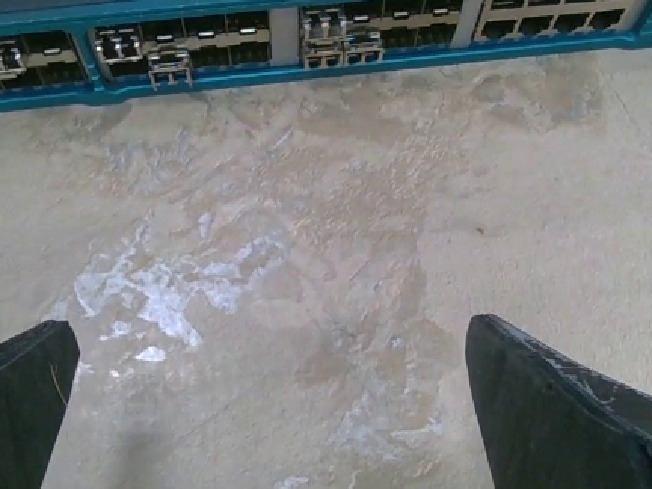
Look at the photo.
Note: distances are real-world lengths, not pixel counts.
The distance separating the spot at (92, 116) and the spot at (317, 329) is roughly 11.5cm.
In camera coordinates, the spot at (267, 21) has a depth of 21.6cm.
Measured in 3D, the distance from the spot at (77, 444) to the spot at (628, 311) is 16.7cm.
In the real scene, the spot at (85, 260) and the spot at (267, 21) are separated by 9.9cm, point to point.
